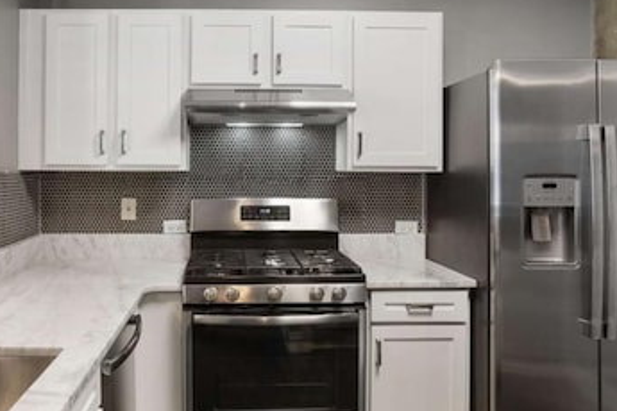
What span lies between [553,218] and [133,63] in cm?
202

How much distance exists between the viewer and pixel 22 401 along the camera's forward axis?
1211mm

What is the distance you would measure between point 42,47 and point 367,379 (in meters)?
2.19

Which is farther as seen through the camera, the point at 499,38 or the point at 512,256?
the point at 499,38

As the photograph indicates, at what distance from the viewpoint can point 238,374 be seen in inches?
98.9

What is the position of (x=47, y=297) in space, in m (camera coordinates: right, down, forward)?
(-1.01, 0.36, 2.14)

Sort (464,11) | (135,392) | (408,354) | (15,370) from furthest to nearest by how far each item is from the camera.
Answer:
(464,11), (408,354), (135,392), (15,370)

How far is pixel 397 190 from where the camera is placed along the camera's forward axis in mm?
3280

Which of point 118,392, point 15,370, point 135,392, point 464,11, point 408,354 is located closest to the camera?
point 15,370

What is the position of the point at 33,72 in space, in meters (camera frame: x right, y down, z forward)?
(-1.34, -0.65, 2.63)

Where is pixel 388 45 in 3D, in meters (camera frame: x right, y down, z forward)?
(0.39, -0.80, 2.91)

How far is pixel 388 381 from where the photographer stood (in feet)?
8.81

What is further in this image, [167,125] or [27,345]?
[167,125]

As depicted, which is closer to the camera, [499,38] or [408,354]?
[408,354]

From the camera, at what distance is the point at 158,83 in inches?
108

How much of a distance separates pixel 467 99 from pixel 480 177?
39 centimetres

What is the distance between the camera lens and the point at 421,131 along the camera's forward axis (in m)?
2.96

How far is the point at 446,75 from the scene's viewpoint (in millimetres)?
3321

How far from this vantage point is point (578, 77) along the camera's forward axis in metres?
2.49

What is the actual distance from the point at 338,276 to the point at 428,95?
3.46ft

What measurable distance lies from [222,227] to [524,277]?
146 centimetres

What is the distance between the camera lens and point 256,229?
311 centimetres

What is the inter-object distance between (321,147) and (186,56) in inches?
35.2
